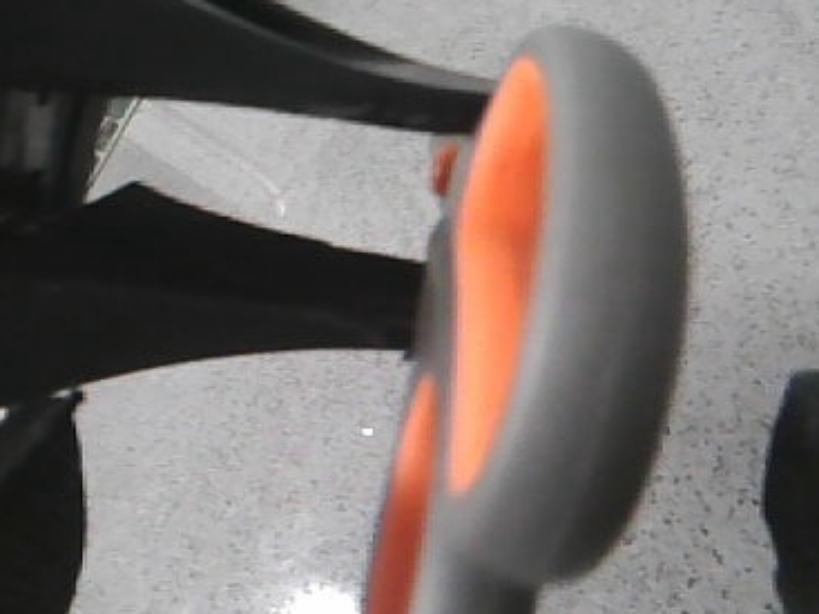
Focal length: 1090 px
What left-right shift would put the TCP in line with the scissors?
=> 7 mm to the right
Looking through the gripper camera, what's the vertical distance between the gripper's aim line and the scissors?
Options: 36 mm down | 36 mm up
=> 36 mm up
